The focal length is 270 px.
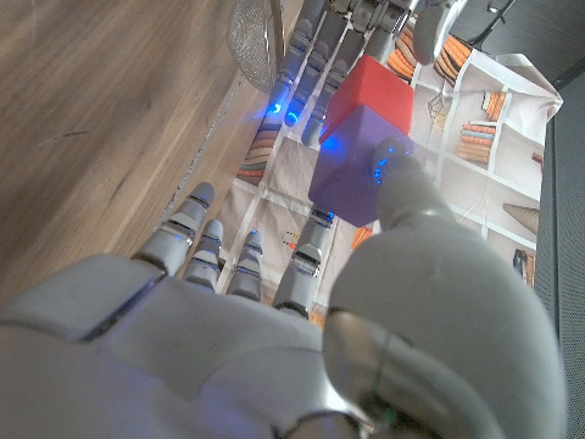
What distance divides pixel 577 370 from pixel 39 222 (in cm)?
187.0

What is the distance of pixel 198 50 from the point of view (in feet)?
0.976

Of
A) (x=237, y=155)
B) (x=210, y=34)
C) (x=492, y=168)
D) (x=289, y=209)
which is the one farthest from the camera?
(x=492, y=168)

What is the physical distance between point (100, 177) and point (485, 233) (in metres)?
0.869

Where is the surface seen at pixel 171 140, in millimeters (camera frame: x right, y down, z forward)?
(-140, -83, 309)

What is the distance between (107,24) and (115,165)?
0.098m

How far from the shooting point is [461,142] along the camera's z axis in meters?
0.840

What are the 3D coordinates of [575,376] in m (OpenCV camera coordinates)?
(1.233, 0.635, 1.232)

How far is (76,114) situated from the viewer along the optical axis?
176 mm

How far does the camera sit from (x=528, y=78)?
95.0 centimetres

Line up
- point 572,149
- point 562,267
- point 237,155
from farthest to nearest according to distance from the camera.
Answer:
point 572,149 → point 562,267 → point 237,155

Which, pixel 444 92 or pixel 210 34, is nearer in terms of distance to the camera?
pixel 210 34

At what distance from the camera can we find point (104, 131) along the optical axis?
0.206 m

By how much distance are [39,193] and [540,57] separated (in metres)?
2.568

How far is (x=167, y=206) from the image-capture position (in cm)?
36.3

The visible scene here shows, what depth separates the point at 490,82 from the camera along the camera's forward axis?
0.925m

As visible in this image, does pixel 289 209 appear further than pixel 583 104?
No

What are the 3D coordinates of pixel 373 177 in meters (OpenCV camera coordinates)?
(0.037, -0.018, 0.128)

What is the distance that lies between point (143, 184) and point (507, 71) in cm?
115.8

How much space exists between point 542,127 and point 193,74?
110.4cm

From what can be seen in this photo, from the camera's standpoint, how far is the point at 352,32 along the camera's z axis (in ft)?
0.757

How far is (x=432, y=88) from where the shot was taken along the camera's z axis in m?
0.882

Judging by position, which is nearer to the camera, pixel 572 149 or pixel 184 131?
pixel 184 131
